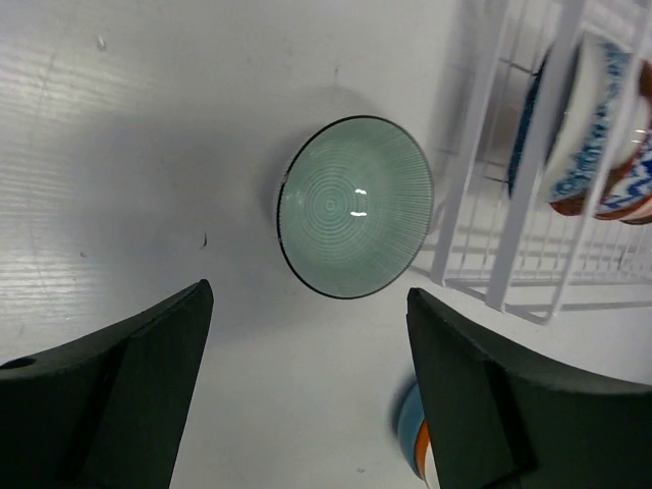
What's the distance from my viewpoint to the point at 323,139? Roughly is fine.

~10 in

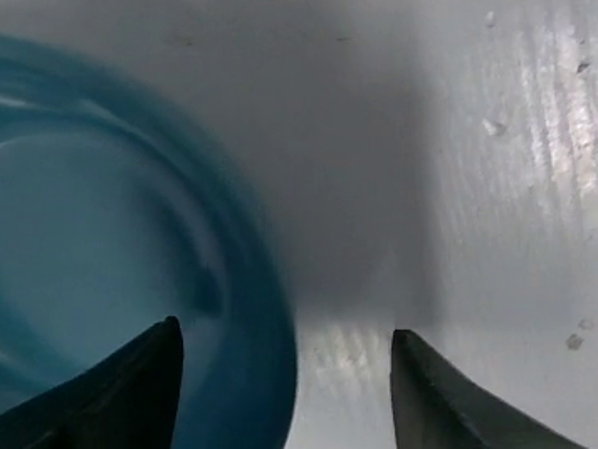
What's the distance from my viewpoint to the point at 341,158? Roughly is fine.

~6 in

